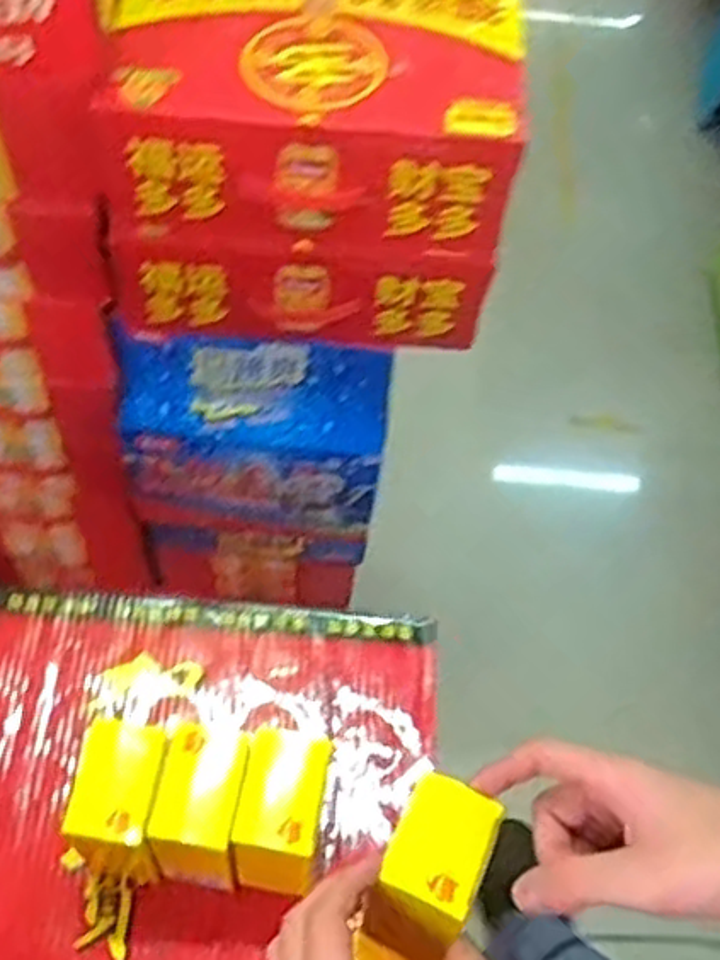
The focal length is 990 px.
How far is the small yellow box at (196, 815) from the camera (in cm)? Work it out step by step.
Opposite edges: (205, 725), (187, 881)
Real size ≈ 9.6 cm
Apparent size = √((205 − 187)² + (881 − 725)²) = 157 px
Distance from the camera = focal length × real size / apparent size = 990 × 9.6 / 157 = 60.5 cm
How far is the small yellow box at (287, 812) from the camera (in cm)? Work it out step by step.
Opposite edges: (291, 730), (266, 891)
Real size ≈ 9.8 cm
Apparent size = √((291 − 266)² + (891 − 730)²) = 163 px
Distance from the camera = focal length × real size / apparent size = 990 × 9.8 / 163 = 59.5 cm
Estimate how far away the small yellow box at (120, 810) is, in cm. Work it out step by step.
Opposite edges: (119, 719), (109, 874)
Real size ≈ 9.4 cm
Apparent size = √((119 − 109)² + (874 − 719)²) = 155 px
Distance from the camera = focal length × real size / apparent size = 990 × 9.4 / 155 = 60.0 cm
